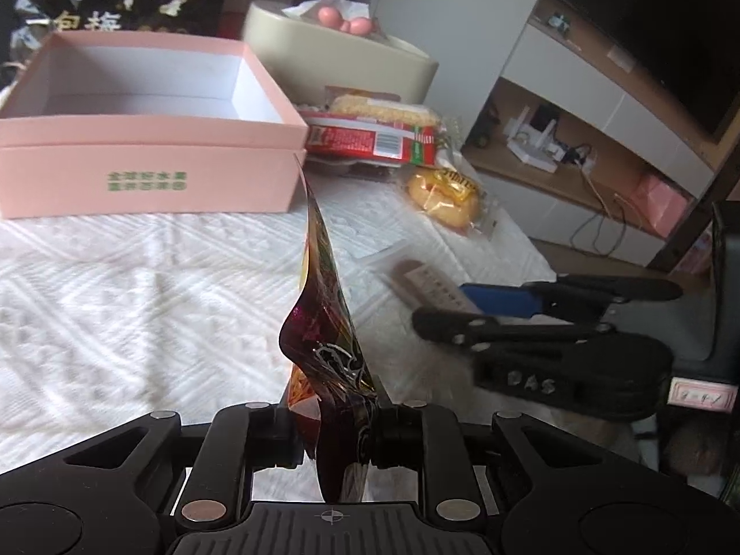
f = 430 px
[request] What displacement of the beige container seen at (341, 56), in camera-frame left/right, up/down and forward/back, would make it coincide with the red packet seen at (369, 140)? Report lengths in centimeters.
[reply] 2.0 to the right, 12.9 down, 8.5 back
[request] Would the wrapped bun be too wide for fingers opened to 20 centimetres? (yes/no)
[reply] No
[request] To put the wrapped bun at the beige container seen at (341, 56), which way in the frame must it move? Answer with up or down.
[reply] up
